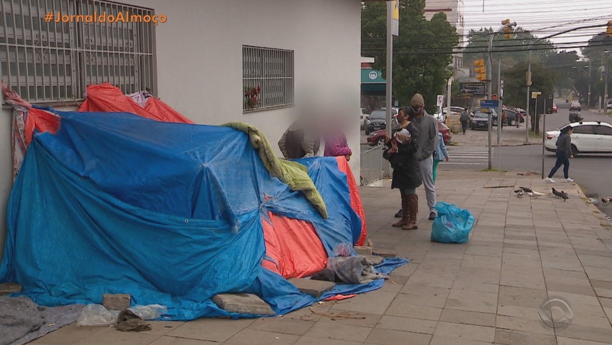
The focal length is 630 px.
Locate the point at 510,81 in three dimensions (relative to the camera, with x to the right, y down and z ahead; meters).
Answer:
(15.23, -6.82, 47.01)

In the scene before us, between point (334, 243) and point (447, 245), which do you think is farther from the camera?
point (447, 245)

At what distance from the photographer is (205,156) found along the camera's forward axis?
18.2ft

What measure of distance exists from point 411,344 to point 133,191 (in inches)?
103

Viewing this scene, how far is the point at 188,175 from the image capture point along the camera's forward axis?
5345 mm

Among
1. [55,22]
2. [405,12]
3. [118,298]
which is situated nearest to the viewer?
[118,298]

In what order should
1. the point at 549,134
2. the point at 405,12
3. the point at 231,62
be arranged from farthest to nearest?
the point at 405,12
the point at 549,134
the point at 231,62

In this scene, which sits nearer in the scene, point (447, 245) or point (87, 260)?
point (87, 260)

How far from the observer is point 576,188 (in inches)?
661

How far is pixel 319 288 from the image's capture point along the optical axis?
5773 mm

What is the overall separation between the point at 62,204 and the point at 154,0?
121 inches

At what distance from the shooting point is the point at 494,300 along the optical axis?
595cm

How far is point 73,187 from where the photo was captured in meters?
5.40

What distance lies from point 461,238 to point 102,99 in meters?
4.94

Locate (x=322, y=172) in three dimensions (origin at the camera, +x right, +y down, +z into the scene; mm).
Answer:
(197, 0, 7586)

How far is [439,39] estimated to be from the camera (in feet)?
128

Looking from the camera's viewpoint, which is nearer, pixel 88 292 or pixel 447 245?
pixel 88 292

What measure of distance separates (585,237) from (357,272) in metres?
4.86

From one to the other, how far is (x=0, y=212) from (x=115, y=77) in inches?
85.9

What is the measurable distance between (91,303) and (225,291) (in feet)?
3.52

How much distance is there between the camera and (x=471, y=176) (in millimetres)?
21679

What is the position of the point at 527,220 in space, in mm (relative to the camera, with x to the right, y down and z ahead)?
(3851, 834, 10970)

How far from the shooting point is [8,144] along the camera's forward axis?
5.54m
